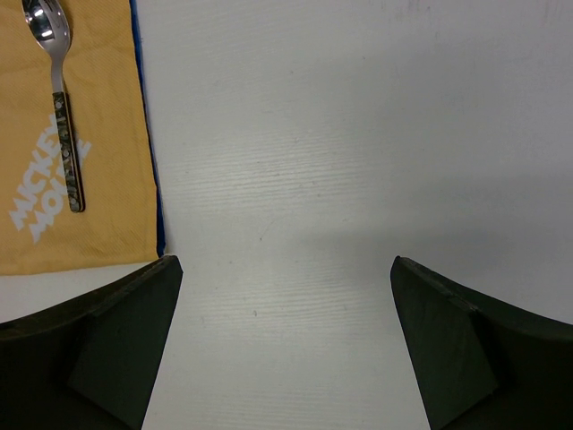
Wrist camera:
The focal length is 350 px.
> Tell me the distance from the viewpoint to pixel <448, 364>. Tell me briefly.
About 9.5 centimeters from the camera.
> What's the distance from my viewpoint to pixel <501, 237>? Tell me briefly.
The camera is 27.0 centimeters from pixel <501, 237>.
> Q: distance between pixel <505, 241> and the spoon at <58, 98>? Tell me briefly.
Roughly 41.2 centimeters in a straight line.
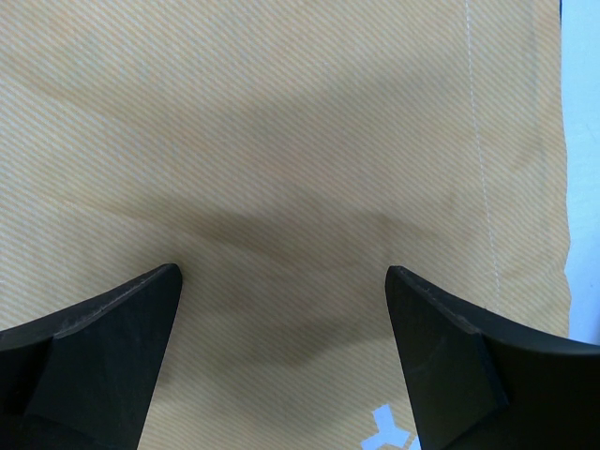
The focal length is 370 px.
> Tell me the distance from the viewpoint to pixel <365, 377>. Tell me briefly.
About 16.3 centimeters from the camera.
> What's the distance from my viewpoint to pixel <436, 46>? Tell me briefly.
The camera is 14.8 centimeters from pixel <436, 46>.
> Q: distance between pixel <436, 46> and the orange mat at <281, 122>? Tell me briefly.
Roughly 7.1 centimeters in a straight line.
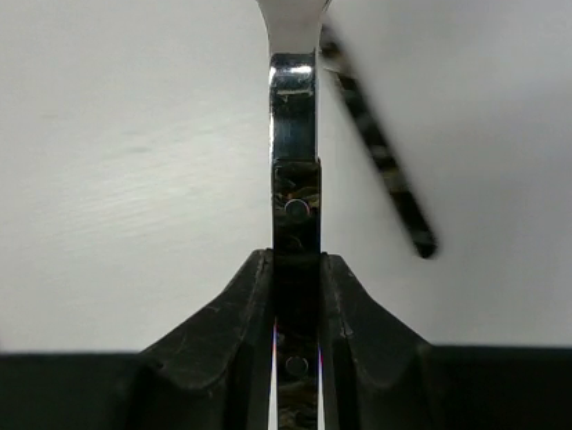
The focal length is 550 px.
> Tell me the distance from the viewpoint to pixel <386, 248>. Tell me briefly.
About 26.2 centimeters from the camera.
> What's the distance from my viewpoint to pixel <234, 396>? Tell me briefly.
The camera is 6.7 centimeters from pixel <234, 396>.
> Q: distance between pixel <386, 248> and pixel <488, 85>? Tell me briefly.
Roughly 9.0 centimeters in a straight line.
